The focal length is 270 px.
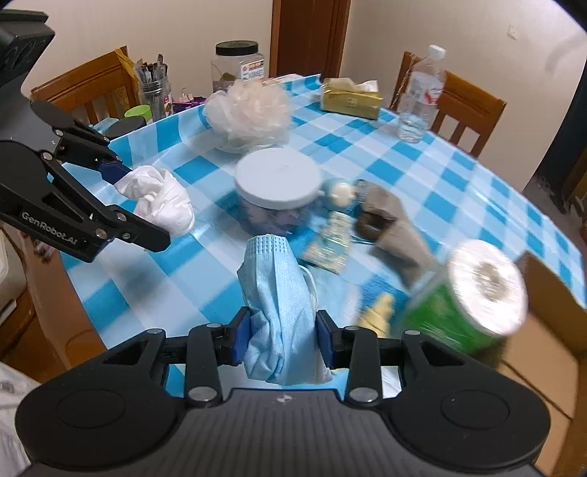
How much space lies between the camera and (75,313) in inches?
9.70

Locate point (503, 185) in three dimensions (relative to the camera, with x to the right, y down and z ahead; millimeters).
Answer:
(500, -153, 463)

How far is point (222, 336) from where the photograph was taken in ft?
0.35

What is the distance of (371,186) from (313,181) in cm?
9.7

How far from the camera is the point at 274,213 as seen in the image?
0.936ft

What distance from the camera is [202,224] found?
33.3cm

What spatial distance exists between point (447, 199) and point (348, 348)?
409mm

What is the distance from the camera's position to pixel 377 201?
0.33 m

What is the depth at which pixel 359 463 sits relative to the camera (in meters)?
0.04

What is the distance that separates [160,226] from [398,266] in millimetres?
263

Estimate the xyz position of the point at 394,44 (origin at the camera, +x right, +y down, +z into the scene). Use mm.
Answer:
(806, -1521, 1458)

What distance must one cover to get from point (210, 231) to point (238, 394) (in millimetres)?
284

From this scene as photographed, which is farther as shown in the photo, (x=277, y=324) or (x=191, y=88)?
(x=191, y=88)

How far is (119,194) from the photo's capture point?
347 millimetres

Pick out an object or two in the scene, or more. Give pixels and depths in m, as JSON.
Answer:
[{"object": "pale bath pouf", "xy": [247, 112], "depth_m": 0.345}, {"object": "folded blue face mask", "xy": [279, 293], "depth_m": 0.137}]

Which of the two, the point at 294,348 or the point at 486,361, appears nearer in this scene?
the point at 294,348

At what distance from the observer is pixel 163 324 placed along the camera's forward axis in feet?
0.83

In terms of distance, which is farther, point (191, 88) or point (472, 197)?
point (191, 88)
